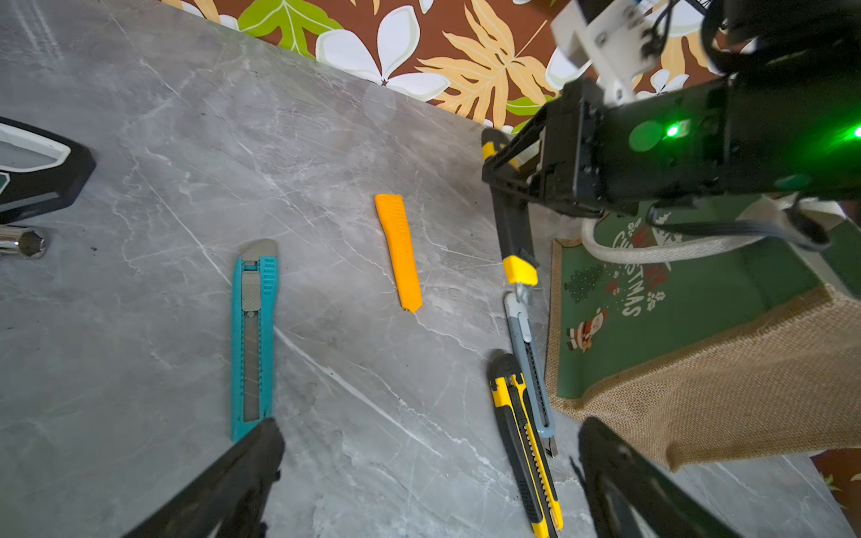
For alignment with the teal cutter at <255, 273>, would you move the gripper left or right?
left

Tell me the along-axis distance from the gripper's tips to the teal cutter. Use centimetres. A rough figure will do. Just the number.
17

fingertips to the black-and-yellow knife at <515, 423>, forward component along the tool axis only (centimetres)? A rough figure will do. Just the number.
13

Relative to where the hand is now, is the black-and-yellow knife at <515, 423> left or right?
right

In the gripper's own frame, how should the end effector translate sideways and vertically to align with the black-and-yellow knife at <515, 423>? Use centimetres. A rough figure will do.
right by 8 / down by 17

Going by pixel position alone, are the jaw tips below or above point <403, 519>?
above

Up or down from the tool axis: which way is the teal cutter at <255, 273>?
down

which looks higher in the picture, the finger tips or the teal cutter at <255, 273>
the teal cutter at <255, 273>

